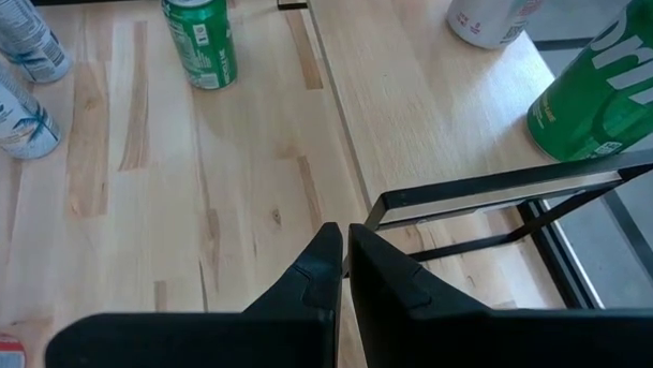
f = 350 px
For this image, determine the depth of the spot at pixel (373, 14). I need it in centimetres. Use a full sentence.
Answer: The spot at pixel (373, 14) appears at a camera distance of 31.5 cm.
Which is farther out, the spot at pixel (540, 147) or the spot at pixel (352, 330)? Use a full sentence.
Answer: Of the spot at pixel (540, 147) and the spot at pixel (352, 330), the one sitting further away is the spot at pixel (352, 330).
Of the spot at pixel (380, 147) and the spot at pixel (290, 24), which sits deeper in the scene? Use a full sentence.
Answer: Out of the spot at pixel (380, 147) and the spot at pixel (290, 24), the one further from the camera is the spot at pixel (290, 24).
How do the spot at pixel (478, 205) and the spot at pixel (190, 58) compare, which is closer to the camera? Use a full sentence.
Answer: From the camera's viewpoint, the closer of the spot at pixel (478, 205) and the spot at pixel (190, 58) is the spot at pixel (478, 205).
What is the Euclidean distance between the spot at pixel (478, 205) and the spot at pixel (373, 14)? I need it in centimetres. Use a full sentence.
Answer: The spot at pixel (478, 205) and the spot at pixel (373, 14) are 19.6 cm apart.
